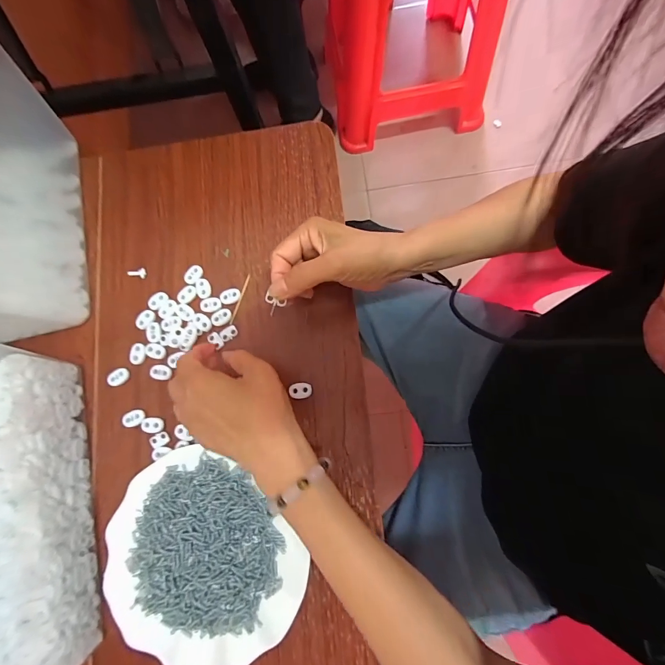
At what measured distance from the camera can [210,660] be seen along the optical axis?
0.302m

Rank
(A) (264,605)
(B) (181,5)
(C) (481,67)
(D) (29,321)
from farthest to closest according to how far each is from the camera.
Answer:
(C) (481,67), (B) (181,5), (D) (29,321), (A) (264,605)

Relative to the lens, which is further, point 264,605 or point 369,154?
point 369,154

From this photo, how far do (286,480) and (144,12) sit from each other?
0.530 meters

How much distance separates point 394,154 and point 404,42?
40.7cm

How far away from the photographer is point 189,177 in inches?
16.39

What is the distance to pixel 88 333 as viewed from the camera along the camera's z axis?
0.391 m

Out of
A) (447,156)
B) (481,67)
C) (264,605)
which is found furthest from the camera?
(447,156)

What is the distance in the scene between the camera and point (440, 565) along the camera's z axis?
38.6 centimetres

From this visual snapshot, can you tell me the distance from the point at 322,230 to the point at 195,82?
35.7cm

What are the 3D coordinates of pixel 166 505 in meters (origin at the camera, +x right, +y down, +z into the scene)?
(-0.153, 0.160, 0.325)

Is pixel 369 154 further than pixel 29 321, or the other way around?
pixel 369 154

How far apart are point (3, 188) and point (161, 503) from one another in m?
0.422

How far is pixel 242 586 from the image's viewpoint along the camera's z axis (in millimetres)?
313

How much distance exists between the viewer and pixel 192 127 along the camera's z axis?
1.796ft

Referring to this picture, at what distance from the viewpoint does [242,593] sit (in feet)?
1.023

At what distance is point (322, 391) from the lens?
0.357m

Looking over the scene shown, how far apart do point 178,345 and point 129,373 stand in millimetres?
61

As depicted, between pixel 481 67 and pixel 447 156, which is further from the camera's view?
pixel 447 156

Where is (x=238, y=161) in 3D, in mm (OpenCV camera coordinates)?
(-110, -199, 411)

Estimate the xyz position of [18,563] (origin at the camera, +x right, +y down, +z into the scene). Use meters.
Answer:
(-0.257, 0.188, 0.288)

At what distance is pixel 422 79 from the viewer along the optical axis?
1.121 meters

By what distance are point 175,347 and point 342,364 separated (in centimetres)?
17.9
